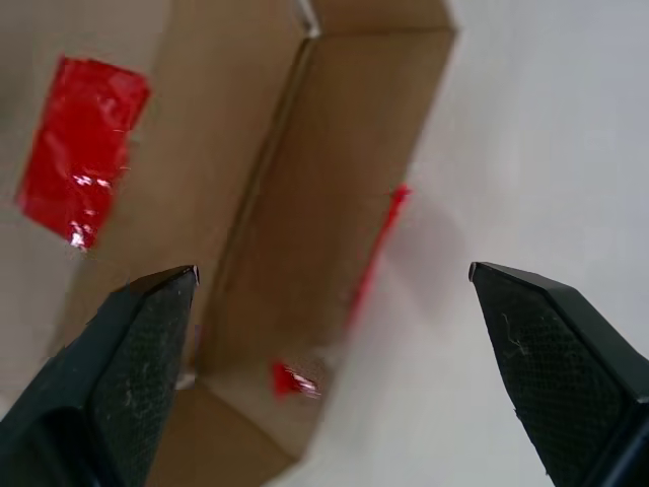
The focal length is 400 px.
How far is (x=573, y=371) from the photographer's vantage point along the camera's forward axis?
0.212 feet

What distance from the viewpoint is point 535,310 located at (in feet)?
0.242

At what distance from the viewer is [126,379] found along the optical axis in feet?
0.208

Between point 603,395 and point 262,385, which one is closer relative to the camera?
point 603,395

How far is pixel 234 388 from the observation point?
0.498 feet

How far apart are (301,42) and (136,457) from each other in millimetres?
153

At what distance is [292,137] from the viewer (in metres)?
0.154

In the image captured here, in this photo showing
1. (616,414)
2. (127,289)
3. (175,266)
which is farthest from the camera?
(175,266)

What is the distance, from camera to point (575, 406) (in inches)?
2.52

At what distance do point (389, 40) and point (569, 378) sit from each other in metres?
0.122

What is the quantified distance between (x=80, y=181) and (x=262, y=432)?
0.337ft

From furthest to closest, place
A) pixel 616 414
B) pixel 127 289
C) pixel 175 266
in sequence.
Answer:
pixel 175 266 > pixel 127 289 > pixel 616 414

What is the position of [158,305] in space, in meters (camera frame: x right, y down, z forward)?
(-0.031, 0.012, 0.077)

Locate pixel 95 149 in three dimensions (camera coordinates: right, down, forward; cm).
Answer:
(-5.0, -2.1, 8.8)

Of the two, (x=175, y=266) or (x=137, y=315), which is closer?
(x=137, y=315)

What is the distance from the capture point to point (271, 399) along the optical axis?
14.2 cm

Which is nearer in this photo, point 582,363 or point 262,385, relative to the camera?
point 582,363

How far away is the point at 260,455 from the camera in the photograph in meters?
0.133

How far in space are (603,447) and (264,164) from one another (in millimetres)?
133

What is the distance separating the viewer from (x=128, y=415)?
0.210 ft

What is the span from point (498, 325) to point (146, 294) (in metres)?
0.073

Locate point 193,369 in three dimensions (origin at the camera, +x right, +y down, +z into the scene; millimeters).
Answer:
(-51, 51, 161)
